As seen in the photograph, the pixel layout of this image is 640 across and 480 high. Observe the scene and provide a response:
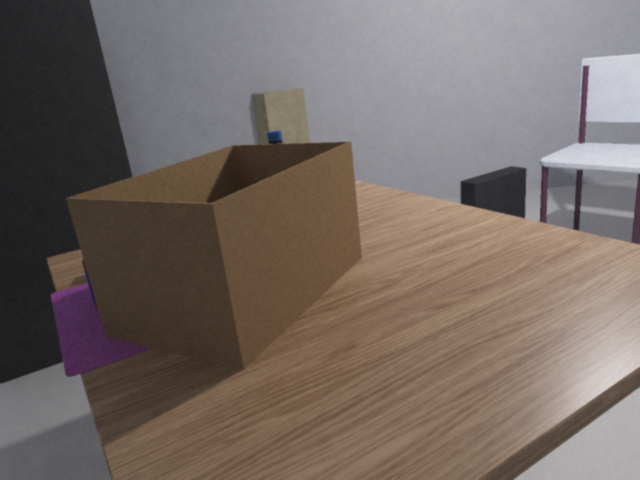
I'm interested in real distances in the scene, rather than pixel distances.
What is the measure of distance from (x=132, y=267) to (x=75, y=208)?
0.382 ft

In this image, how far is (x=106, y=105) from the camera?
5.938 ft

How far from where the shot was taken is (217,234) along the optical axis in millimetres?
582

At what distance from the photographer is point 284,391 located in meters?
0.590

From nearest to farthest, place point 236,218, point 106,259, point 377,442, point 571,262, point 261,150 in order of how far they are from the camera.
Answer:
1. point 377,442
2. point 236,218
3. point 106,259
4. point 571,262
5. point 261,150

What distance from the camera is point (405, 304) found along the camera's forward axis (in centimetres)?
75.8

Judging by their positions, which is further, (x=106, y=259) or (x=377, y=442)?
(x=106, y=259)

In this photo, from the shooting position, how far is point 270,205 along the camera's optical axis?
67.1cm

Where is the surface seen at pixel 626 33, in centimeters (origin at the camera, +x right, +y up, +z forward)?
(186.4, 125.6, 305.8)

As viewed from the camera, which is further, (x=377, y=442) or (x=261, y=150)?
(x=261, y=150)

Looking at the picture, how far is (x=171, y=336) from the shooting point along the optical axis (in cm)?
68.9

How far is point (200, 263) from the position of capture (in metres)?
0.612

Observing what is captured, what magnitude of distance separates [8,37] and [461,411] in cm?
178.8

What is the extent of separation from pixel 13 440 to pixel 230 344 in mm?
1303

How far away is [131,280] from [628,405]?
4.461ft

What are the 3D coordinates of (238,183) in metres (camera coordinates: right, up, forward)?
(-0.165, 0.115, 1.019)

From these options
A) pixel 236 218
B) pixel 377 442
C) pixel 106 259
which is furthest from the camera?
pixel 106 259

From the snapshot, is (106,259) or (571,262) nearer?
(106,259)

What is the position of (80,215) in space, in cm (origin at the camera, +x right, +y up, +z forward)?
(-32.9, 3.4, 69.0)

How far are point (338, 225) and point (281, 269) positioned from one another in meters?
0.185

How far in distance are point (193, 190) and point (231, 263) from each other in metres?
0.344

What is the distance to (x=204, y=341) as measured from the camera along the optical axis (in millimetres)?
660

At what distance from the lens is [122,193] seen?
0.770 m
